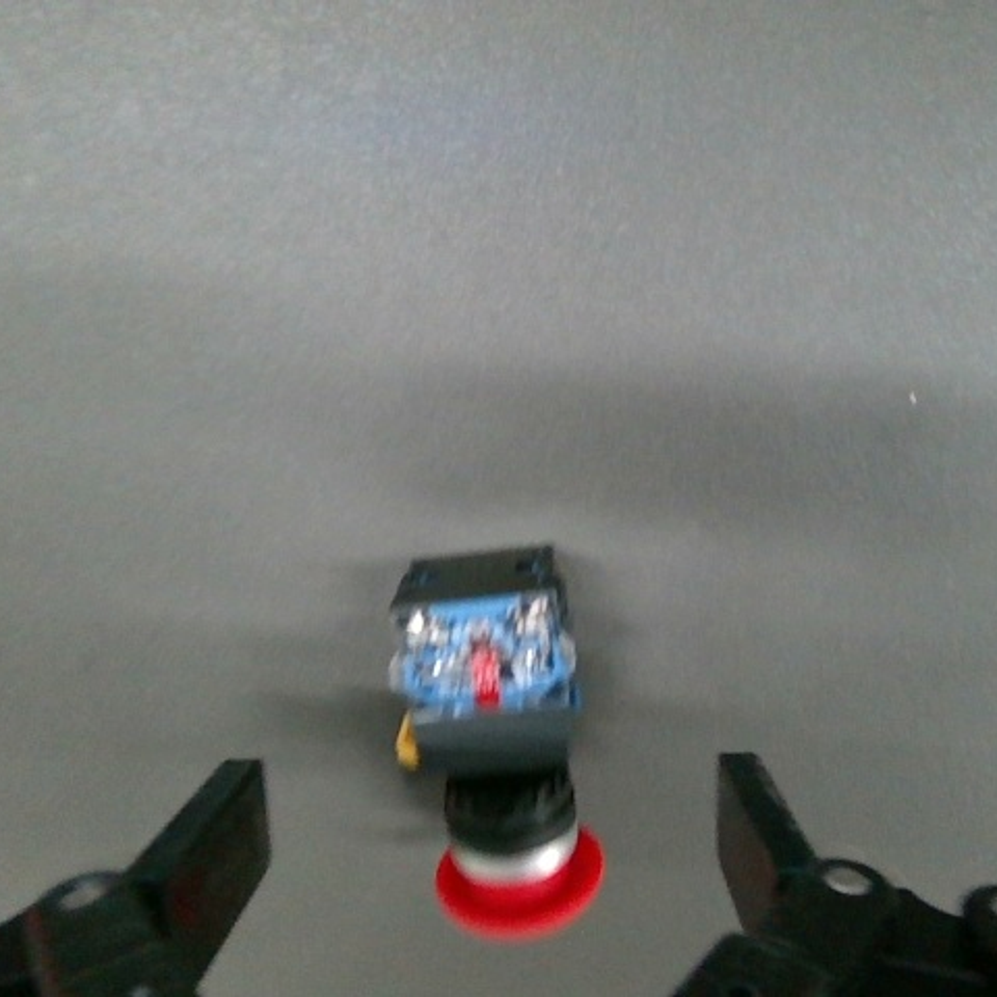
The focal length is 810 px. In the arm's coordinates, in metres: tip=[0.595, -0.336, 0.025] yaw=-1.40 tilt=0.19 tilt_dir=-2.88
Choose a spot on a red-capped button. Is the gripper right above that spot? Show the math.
Red-capped button: at (493, 686)
Where the gripper would land: (496, 811)
Offset right in the picture ~ 0.000 m
Offset up in the picture ~ 0.027 m
Picture right, in the arm's axes = (cos(yaw), sin(yaw)) = (cos(-1.40), sin(-1.40)) = (0.170, -0.985)
Picture up, in the arm's axes = (-sin(yaw), cos(yaw)) = (0.985, 0.170)
Move = offset right * picture right + offset up * picture up = 0.000 * (0.170, -0.985) + 0.027 * (0.985, 0.170) = (0.027, 0.005) m
New position = tip + move = (0.595, -0.336) + (0.027, 0.005) = (0.622, -0.331) m
Length of the move = sqrt(0.027**2 + 0.005**2) = 0.027 m
Lined up (within 0.02 m)? 0.027 >= 0.02, so no
